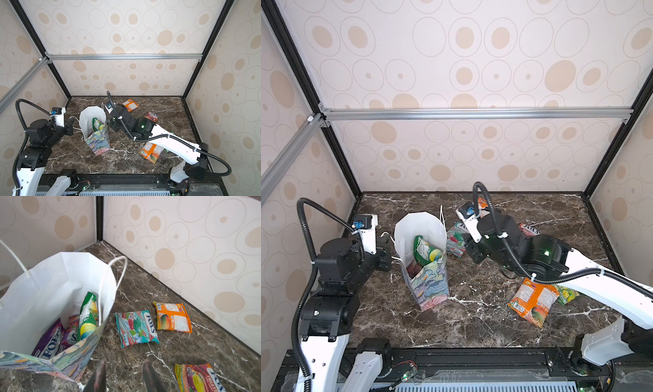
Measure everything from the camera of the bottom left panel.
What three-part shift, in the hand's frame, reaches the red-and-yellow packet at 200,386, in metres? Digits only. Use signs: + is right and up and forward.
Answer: (0.239, -0.299, 0.150)
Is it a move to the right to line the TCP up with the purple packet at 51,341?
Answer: no
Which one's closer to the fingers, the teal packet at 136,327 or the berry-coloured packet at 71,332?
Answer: berry-coloured packet
